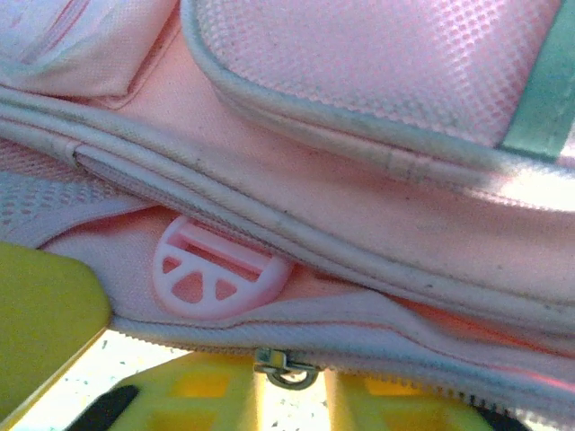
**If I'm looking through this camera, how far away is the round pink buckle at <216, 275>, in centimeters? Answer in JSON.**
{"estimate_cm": 7.5}

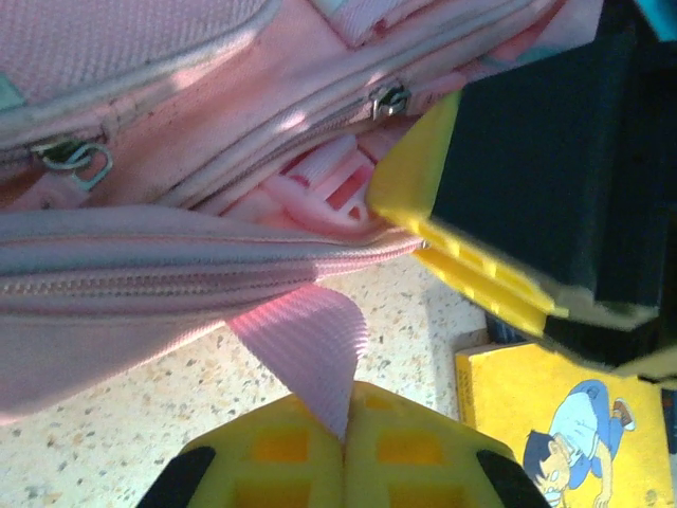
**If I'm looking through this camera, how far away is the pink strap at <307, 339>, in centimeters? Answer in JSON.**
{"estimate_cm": 10.0}

